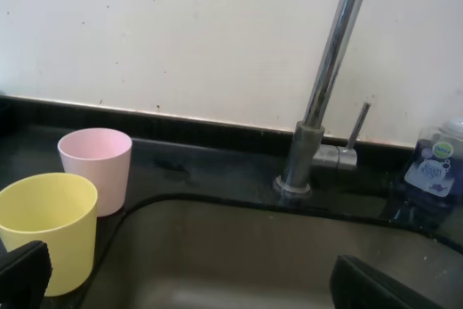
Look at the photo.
Would a sideways shift to the camera's left take the gripper away from or toward the tap at [321, 96]? -> away from
Pushing the pink cup at [95, 167] from its right side in the image, would it travel toward the edge or the middle of the photo? -> the edge
Scanning the image from right to left, is the pink cup at [95, 167] passed before the tap at [321, 96]? -> no
